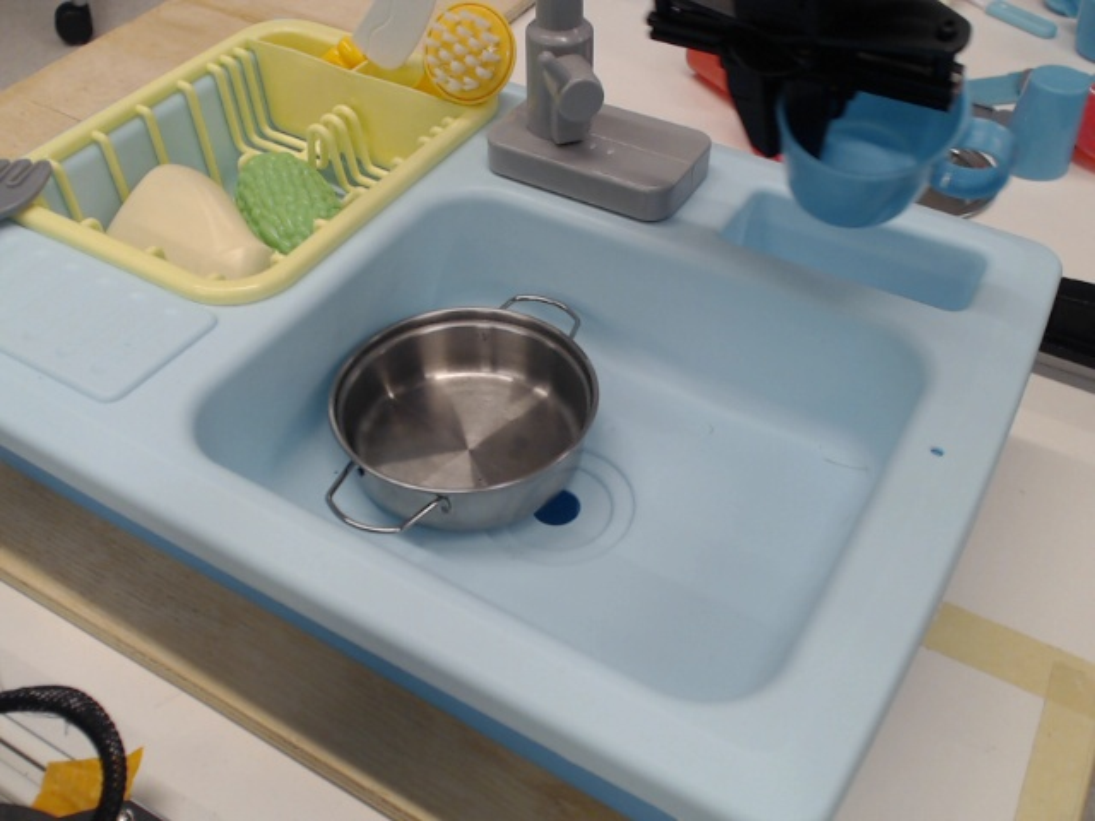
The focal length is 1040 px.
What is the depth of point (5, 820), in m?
0.26
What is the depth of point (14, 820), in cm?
25.7
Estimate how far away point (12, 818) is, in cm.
25.7
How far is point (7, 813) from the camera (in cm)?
25.8
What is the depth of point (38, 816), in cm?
25.8
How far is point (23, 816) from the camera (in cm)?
25.8
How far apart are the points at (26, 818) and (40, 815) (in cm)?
0.3
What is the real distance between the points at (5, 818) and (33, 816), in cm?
0.7
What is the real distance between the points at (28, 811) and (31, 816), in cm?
0.2
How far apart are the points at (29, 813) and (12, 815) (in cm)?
0.4
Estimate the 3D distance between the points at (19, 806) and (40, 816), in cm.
0.7
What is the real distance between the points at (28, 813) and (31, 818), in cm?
0.2
